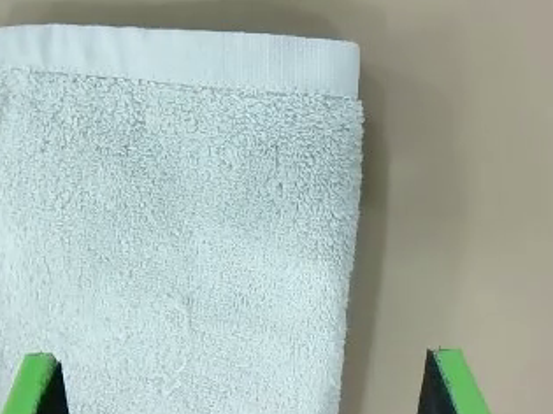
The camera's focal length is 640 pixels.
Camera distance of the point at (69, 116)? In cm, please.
Looks like 23.6 cm.
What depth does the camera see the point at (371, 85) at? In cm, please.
It's roughly 22.3 cm from the lens.
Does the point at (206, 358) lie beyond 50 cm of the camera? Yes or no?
No
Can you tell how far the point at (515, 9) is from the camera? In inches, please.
About 8.1 in from the camera.
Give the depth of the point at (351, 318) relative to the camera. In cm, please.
It's roughly 23.8 cm from the lens.
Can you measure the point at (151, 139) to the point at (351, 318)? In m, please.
Around 0.100 m.
